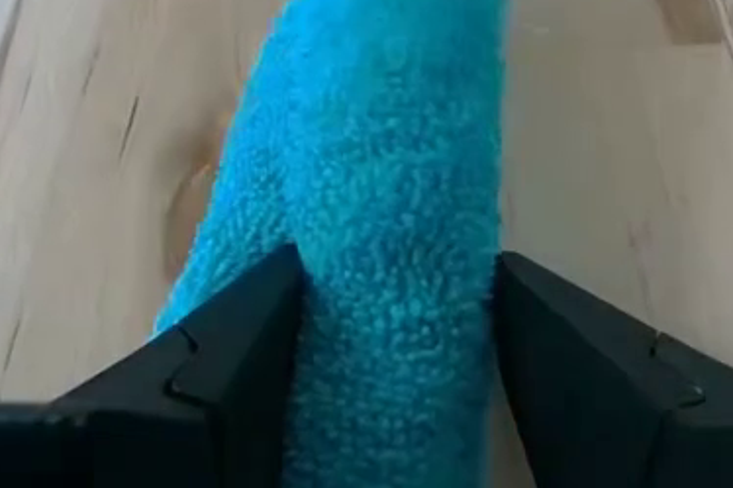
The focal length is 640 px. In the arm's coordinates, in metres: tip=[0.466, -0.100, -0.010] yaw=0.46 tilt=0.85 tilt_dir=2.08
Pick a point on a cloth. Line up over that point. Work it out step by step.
Cloth: pixel (385, 187)
Where the gripper would land: (409, 282)
Offset right in the picture ≈ -0.004 m
Offset up in the picture ≈ 0.011 m
Picture right, in the arm's axes = (cos(yaw), sin(yaw)) = (cos(0.46), sin(0.46)) = (0.896, 0.444)
Picture up, in the arm's axes = (-sin(yaw), cos(yaw)) = (-0.444, 0.896)
Move = offset right × picture right + offset up × picture up = -0.004 × (0.896, 0.444) + 0.011 × (-0.444, 0.896) = (-0.008, 0.008) m
Goal = tip + move = (0.466, -0.100) + (-0.008, 0.008) = (0.458, -0.092) m
Distance to move = √((-0.008)² + 0.008²) = 0.011 m
Lined up before the move (within 0.02 m)? 0.011 < 0.02, so yes
